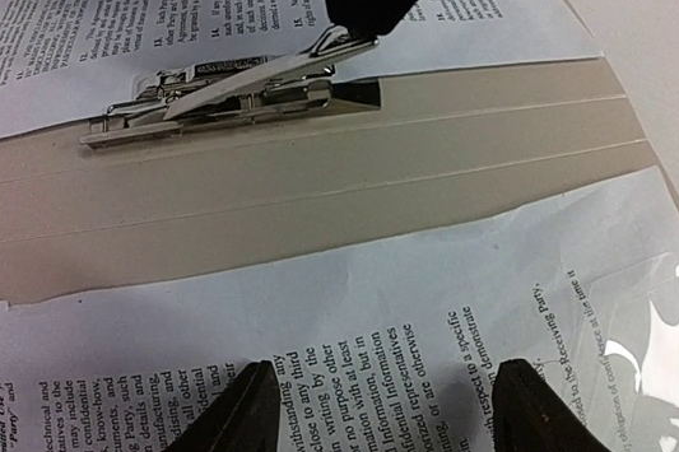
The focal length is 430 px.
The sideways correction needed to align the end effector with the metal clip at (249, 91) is 4.3 cm left.
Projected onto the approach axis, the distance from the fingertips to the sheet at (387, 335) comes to 1.9 cm.
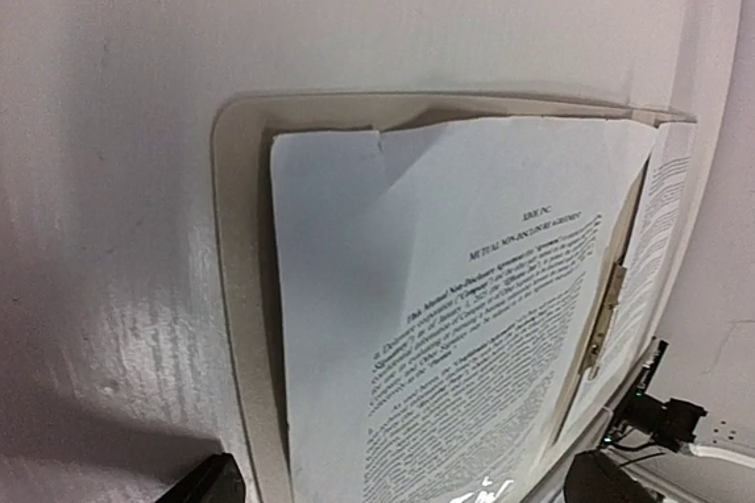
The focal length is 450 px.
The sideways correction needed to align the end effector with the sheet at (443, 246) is 1.3 cm right.
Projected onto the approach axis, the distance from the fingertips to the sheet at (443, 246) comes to 6.7 cm.
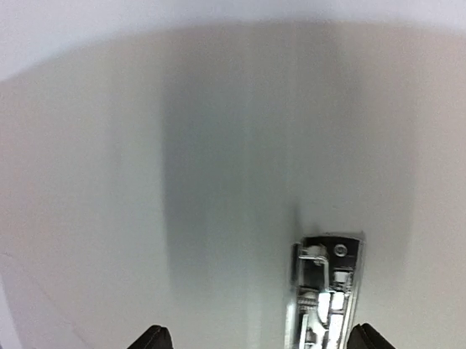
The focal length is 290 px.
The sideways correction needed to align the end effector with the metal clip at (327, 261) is 3.4 cm right.
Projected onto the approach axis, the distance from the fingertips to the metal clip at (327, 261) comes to 5.1 cm.
